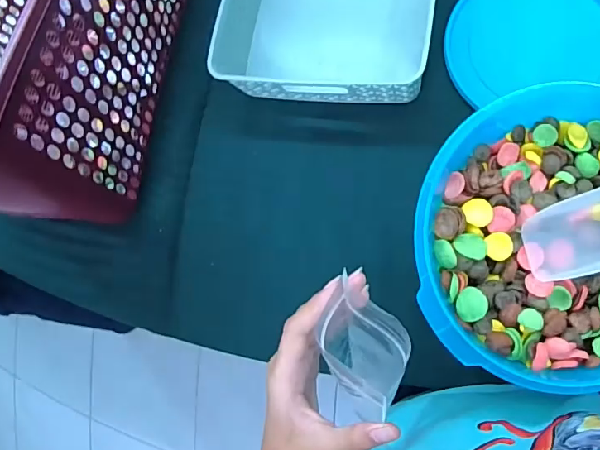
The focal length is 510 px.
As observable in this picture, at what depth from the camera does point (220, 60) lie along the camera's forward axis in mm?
508

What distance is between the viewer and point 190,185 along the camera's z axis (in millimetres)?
575

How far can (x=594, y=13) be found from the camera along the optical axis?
1.474 ft

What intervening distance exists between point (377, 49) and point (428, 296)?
317 millimetres

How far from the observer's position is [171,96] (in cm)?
60.5

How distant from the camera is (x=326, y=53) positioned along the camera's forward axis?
1.777 feet

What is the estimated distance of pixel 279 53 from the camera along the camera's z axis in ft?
1.840

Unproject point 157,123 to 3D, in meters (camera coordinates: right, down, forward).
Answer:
(-0.181, -0.115, 0.609)

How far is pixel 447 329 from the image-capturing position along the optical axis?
30.4cm

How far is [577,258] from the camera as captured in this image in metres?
0.316

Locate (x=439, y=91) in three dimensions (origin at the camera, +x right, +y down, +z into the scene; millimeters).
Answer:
(147, -142, 513)

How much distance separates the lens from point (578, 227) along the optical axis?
31.8 cm

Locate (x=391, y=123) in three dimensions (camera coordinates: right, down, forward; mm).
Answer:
(96, -106, 518)

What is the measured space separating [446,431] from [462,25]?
40.9 cm
